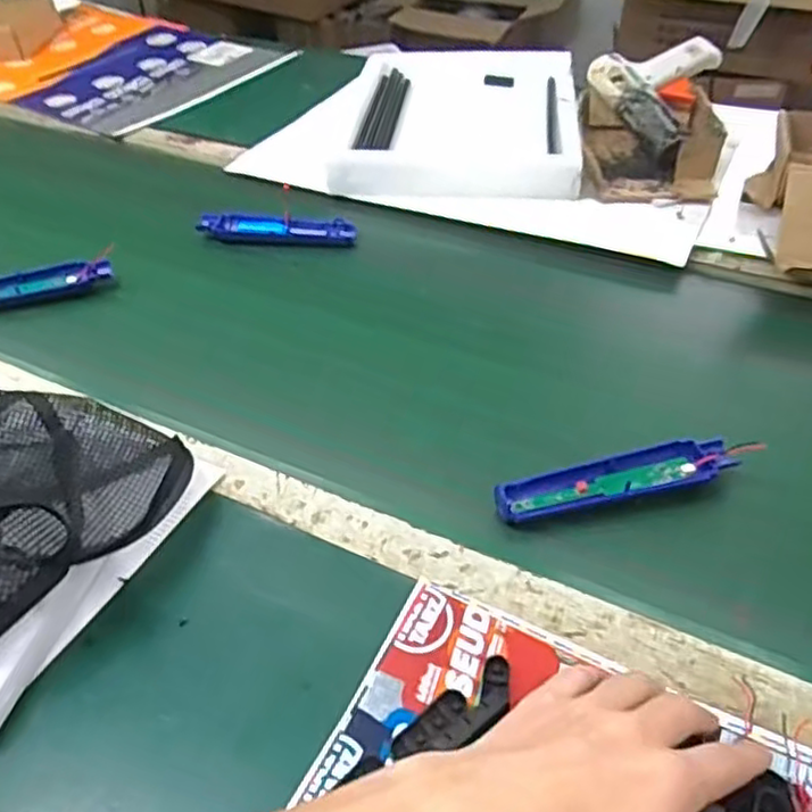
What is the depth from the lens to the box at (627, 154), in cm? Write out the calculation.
Edges: (580, 134), (727, 134)
Real size across the view: about 17.2 cm
Size in the image = 727 - 580 = 147 px
Focal length: about 740 px
Distance from the camera = focal length * real size / size in the image = 740 * 17.2 / 147 = 86.6 cm
